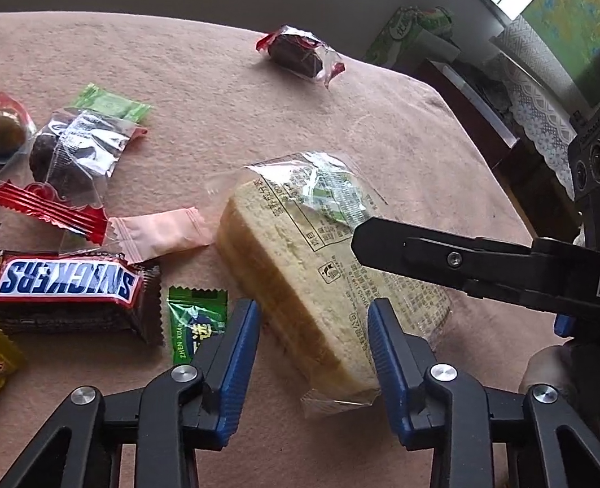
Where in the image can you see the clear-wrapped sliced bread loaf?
[316,260]

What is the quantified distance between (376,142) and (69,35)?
10.33 inches

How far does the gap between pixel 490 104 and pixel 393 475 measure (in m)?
1.077

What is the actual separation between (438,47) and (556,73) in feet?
3.014

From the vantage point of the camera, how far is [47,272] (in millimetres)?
100

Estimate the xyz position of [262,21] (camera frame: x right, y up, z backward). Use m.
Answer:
(-0.093, 0.511, -0.684)

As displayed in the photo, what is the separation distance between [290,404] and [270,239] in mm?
70

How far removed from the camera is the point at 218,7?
60.8 centimetres

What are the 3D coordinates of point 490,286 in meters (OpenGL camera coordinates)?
(0.059, -0.014, -0.097)

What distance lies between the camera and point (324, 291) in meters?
0.135

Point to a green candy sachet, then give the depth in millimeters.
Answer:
(196, 328), 130 millimeters

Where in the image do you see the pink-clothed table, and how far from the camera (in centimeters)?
(235,57), 24.9 centimeters

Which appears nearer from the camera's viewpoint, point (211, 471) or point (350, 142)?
point (211, 471)

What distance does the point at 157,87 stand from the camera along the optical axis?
19.5 centimetres

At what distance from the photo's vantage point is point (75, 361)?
0.344 feet

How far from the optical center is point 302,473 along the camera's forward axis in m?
0.121

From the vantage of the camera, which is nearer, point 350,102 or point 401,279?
point 401,279

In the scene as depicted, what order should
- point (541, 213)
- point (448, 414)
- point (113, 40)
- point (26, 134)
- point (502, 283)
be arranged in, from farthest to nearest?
point (541, 213) > point (113, 40) > point (26, 134) > point (502, 283) > point (448, 414)

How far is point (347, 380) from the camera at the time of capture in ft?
0.408

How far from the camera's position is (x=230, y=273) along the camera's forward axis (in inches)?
6.19
